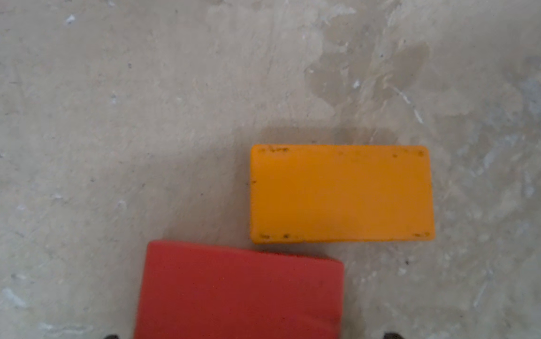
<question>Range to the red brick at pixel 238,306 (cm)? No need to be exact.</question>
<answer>Maybe 9 centimeters.</answer>
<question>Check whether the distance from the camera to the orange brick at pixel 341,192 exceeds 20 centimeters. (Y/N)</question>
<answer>N</answer>
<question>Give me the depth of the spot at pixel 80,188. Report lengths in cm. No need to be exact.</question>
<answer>About 10 centimeters from the camera.</answer>
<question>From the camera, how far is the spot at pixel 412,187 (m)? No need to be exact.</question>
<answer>0.10 meters.</answer>
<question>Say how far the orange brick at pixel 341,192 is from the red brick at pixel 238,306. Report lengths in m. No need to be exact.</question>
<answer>Somewhere around 0.04 meters.</answer>
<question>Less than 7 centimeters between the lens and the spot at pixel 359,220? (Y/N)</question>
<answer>N</answer>
